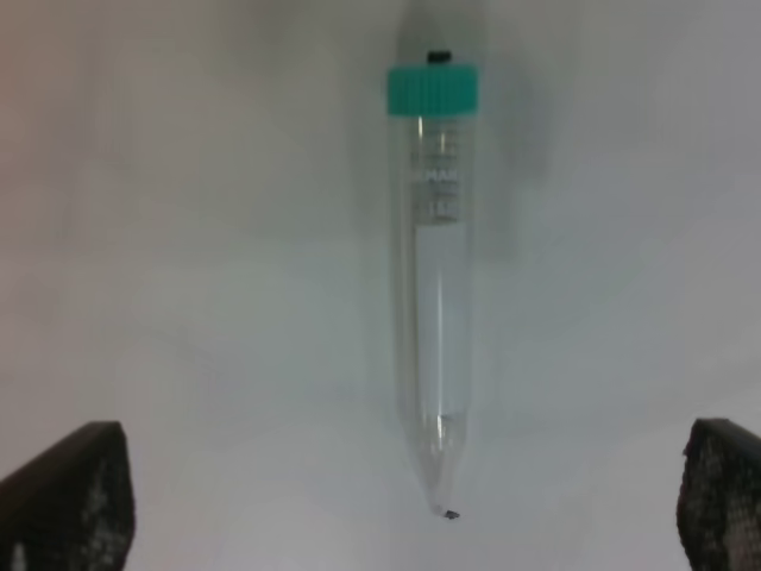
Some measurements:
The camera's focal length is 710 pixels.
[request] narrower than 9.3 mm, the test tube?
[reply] no
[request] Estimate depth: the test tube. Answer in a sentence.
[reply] In this image, the depth of the test tube is roughly 197 mm.
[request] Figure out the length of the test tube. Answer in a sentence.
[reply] Based on the photo, the length of the test tube is estimated at 130 mm.
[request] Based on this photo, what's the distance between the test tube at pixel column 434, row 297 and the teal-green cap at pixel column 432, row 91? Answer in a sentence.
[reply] The teal-green cap lies at a distance from the test tube of about 56 mm.
